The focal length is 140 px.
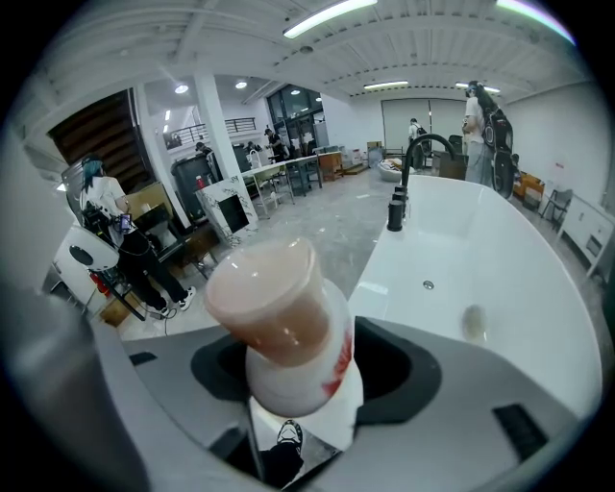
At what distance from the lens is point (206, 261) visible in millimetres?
1277

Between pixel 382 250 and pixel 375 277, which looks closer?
pixel 375 277

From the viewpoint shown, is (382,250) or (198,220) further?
(198,220)

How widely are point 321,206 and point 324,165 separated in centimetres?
219.7

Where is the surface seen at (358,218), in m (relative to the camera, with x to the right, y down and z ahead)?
(0.608, -0.353, 1.746)

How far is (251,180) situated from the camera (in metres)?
2.316

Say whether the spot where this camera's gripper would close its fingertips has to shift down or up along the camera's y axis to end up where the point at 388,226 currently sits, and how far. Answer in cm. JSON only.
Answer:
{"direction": "up", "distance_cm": 11.8}

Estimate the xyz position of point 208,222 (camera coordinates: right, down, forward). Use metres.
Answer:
(-1.626, -0.387, 2.018)

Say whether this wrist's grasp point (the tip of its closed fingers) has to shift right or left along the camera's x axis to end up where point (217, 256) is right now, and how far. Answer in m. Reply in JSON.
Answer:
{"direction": "left", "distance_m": 1.202}

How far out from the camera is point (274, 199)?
2456 millimetres

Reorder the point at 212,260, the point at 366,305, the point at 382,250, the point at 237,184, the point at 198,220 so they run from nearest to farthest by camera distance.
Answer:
the point at 366,305 < the point at 382,250 < the point at 212,260 < the point at 237,184 < the point at 198,220

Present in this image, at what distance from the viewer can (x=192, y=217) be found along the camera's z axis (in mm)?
1884

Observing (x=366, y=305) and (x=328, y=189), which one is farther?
(x=328, y=189)

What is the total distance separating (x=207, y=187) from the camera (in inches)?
53.52

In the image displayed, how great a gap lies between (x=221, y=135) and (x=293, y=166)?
63.50 inches

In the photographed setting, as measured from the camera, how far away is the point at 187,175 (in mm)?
1615

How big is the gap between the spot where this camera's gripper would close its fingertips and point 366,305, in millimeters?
190

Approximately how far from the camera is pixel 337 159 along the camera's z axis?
12.571ft

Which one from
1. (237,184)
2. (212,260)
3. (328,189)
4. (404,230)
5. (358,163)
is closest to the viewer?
(404,230)

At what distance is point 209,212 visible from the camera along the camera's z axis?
5.284 feet

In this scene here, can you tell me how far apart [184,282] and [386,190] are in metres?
3.468

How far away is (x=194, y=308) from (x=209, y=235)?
121.1cm

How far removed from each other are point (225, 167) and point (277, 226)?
46.62 inches

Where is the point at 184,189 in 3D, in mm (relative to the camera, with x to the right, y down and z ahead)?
(-1841, -839, 1662)

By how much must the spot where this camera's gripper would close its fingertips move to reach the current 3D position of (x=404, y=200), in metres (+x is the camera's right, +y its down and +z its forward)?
(0.325, -0.211, 0.324)

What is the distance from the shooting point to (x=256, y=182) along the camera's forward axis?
2016 millimetres

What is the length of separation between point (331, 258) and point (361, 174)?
153.25 inches
